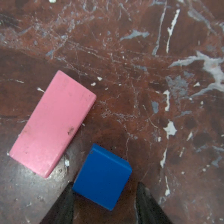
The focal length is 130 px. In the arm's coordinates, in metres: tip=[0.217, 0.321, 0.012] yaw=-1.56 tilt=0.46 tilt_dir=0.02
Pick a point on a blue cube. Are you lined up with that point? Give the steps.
Blue cube: pixel (102, 177)
Spot straight below the gripper: (102, 188)
Error right in the image ≈ -0.001 m
Error up in the image ≈ 0.014 m
Image right, in the arm's axes = (cos(yaw), sin(yaw)) = (cos(-1.56), sin(-1.56)) = (0.011, -1.000)
Image up, in the arm's axes = (-sin(yaw), cos(yaw)) = (1.000, 0.011)
Move = error right × image right + error up × image up = -0.001 × (0.011, -1.000) + 0.014 × (1.000, 0.011) = (0.014, 0.001) m
New position = tip + move = (0.217, 0.321) + (0.014, 0.001) = (0.231, 0.322) m
Length of the move = √(0.014² + 0.001²) = 0.014 m
Lined up (within 0.02 m)? 0.014 < 0.02, so yes
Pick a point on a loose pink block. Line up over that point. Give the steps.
Loose pink block: pixel (53, 122)
Spot straight below the gripper: (102, 188)
Error right in the image ≈ -0.032 m
Error up in the image ≈ 0.046 m
Image right, in the arm's axes = (cos(yaw), sin(yaw)) = (cos(-1.56), sin(-1.56)) = (0.011, -1.000)
Image up, in the arm's axes = (-sin(yaw), cos(yaw)) = (1.000, 0.011)
Move = error right × image right + error up × image up = -0.032 × (0.011, -1.000) + 0.046 × (1.000, 0.011) = (0.046, 0.033) m
New position = tip + move = (0.217, 0.321) + (0.046, 0.033) = (0.263, 0.354) m
Length of the move = √(0.046² + 0.033²) = 0.057 m
Already lined up (within 0.02 m)? 0.057 ≥ 0.02, so no
